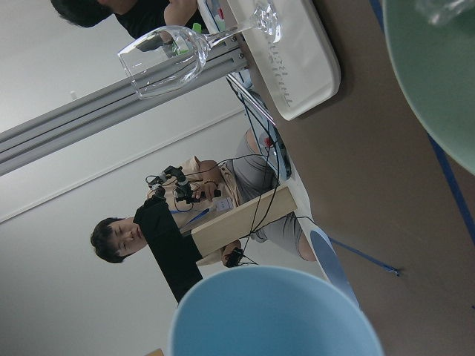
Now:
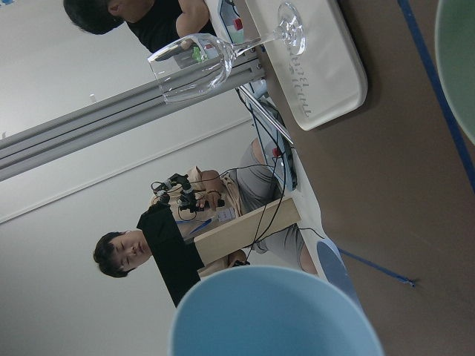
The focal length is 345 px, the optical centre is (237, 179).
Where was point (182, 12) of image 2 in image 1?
[169, 2]
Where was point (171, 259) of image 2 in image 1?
[168, 253]
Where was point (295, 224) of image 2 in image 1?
[292, 212]
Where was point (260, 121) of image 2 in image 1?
[252, 111]
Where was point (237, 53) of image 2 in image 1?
[211, 43]
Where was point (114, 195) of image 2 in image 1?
[114, 189]
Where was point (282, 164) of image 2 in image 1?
[275, 153]
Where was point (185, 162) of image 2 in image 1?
[184, 153]
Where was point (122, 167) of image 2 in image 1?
[120, 161]
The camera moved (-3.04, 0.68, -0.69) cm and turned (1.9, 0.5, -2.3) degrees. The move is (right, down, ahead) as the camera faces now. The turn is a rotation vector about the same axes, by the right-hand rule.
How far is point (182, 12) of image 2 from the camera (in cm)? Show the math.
Same point in image 1: (169, 2)
Lens distortion: small
Without the rotation = (169, 2) rotated by (-1.9, -0.5, 2.3) degrees = (174, 13)
Shift in x = 174 − 182 = -8 px, too small to triangulate
Estimated depth ≈ 139.0 cm
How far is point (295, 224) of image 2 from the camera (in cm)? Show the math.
Same point in image 1: (292, 212)
Lens distortion: small
Without the rotation = (292, 212) rotated by (-1.9, -0.5, 2.3) degrees = (288, 226)
Shift in x = 288 − 295 = -7 px, too small to triangulate
Estimated depth ≈ 155.9 cm
